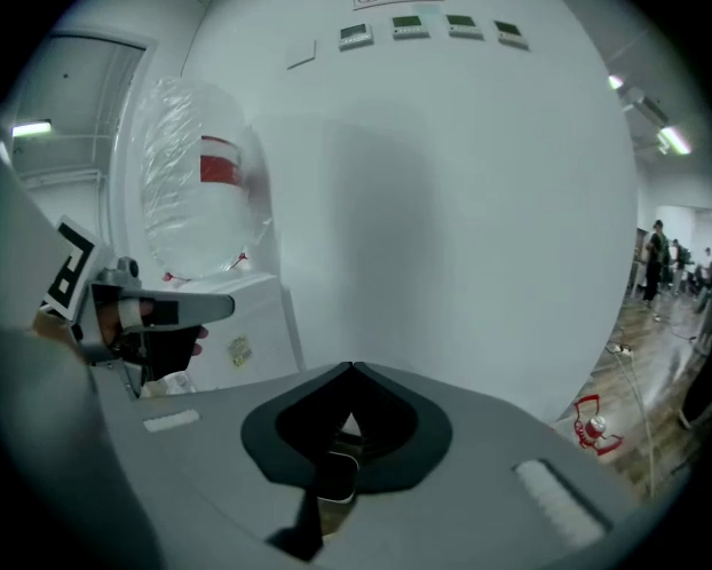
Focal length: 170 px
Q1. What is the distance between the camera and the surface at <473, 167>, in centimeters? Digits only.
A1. 24.1

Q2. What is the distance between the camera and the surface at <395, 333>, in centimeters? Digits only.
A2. 40.0

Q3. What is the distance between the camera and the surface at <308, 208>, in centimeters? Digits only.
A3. 36.5

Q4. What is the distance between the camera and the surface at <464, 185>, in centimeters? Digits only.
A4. 25.9

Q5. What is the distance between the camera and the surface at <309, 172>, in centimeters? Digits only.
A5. 33.7

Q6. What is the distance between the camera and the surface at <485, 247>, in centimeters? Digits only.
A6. 28.1

